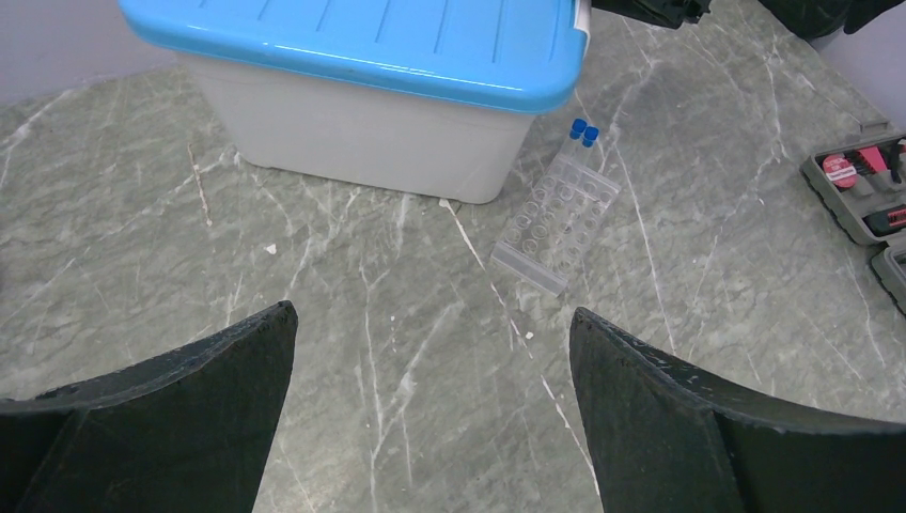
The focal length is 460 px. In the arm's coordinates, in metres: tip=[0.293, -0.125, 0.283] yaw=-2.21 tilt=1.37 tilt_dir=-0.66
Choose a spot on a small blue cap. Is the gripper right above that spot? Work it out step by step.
Small blue cap: at (593, 130)
Where the gripper would land: (413, 429)
Gap right in the image ≈ 0.155 m
Gap up in the image ≈ 0.257 m
Image right, in the arm's axes = (cos(yaw), sin(yaw)) = (cos(-2.21), sin(-2.21)) = (-0.597, -0.803)
Image up, in the arm's axes = (-sin(yaw), cos(yaw)) = (0.803, -0.597)
Move = gap right · image right + gap up · image up = 0.155 · (-0.597, -0.803) + 0.257 · (0.803, -0.597) = (0.114, -0.278) m
New position = tip + move = (0.293, -0.125) + (0.114, -0.278) = (0.407, -0.403) m
Length of the move = √(0.114² + (-0.278)²) = 0.300 m
Lined up (within 0.02 m)? 0.300 ≥ 0.02, so no
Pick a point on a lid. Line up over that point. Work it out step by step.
Lid: at (482, 52)
Where the gripper would land: (413, 429)
Gap right in the image ≈ 0.033 m
Gap up in the image ≈ 0.227 m
Image right, in the arm's axes = (cos(yaw), sin(yaw)) = (cos(-2.21), sin(-2.21)) = (-0.597, -0.803)
Image up, in the arm's axes = (-sin(yaw), cos(yaw)) = (0.803, -0.597)
Move = gap right · image right + gap up · image up = 0.033 · (-0.597, -0.803) + 0.227 · (0.803, -0.597) = (0.163, -0.162) m
New position = tip + move = (0.293, -0.125) + (0.163, -0.162) = (0.456, -0.287) m
Length of the move = √(0.163² + (-0.162)²) = 0.230 m
Lined up to begin with (within 0.02 m)? 0.230 ≥ 0.02, so no
